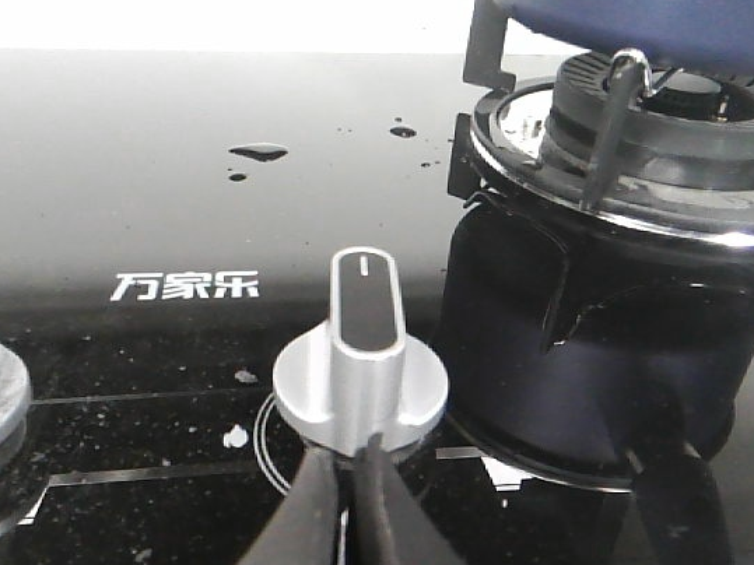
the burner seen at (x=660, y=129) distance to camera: 26.5 centimetres
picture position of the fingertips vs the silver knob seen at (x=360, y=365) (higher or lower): lower
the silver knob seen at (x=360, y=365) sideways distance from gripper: 0.4 centimetres right
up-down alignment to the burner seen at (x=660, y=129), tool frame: 4.1 centimetres up
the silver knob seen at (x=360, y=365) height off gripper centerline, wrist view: 1.1 centimetres up
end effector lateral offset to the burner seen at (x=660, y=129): 12.3 centimetres right
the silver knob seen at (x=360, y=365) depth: 13.9 centimetres
